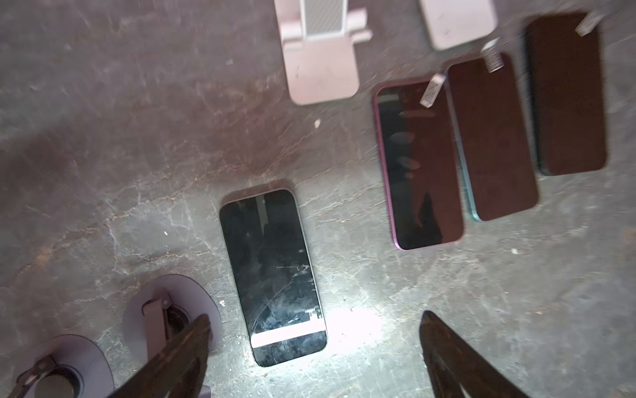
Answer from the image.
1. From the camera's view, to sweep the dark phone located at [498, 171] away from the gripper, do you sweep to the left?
no
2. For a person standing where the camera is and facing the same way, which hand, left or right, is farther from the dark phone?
left
